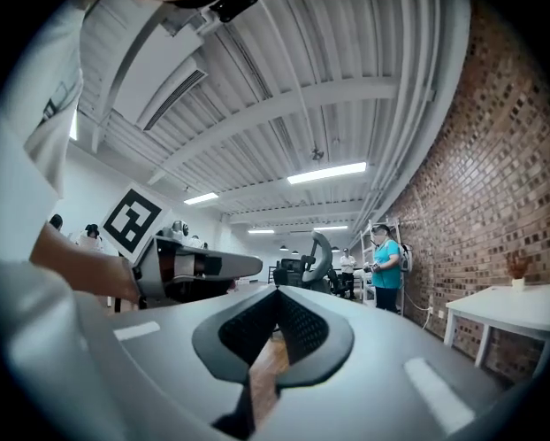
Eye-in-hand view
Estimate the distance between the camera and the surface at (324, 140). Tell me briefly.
Roughly 1.91 m.
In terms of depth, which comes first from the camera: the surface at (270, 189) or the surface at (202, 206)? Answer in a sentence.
The surface at (270, 189) is closest.
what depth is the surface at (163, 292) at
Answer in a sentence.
I'd say 0.10 m.
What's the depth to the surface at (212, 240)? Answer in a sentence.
The surface at (212, 240) sits about 4.67 m away.
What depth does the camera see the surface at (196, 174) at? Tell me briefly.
Roughly 3.02 m.
